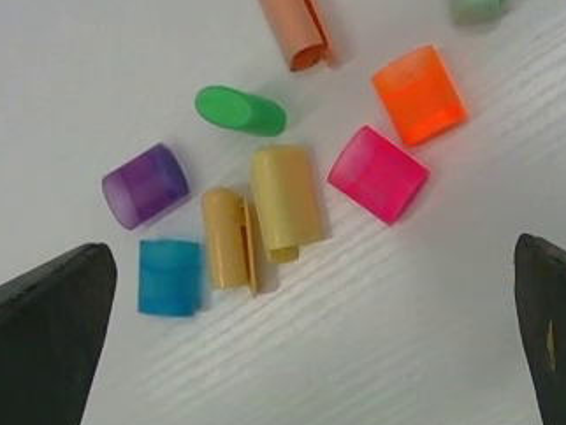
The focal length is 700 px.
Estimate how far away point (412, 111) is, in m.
0.26
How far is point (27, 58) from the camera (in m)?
0.33
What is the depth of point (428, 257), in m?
0.27
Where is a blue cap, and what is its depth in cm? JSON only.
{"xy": [169, 288], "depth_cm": 28.6}
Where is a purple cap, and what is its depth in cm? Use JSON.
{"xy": [146, 187], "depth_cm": 28.8}
